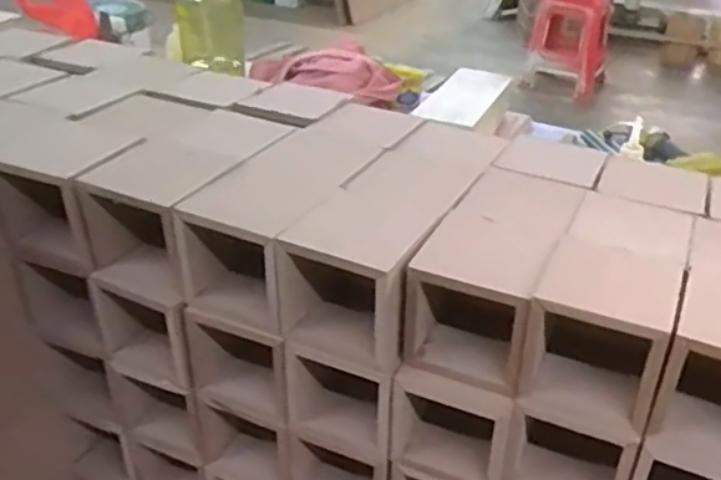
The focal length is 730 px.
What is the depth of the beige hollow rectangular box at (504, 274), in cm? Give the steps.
Edges: (518, 173), (445, 377)
Actual span ~ 11.7 cm
Span in the image = sqrt((518 - 445)**2 + (377 - 173)**2) = 217 px
Depth = focal length * actual span / span in the image = 730 * 11.7 / 217 = 39.4 cm
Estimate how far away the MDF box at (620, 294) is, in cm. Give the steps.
Edges: (630, 202), (575, 420)
Actual span ~ 11.6 cm
Span in the image = sqrt((630 - 575)**2 + (420 - 202)**2) = 225 px
Depth = focal length * actual span / span in the image = 730 * 11.6 / 225 = 37.6 cm
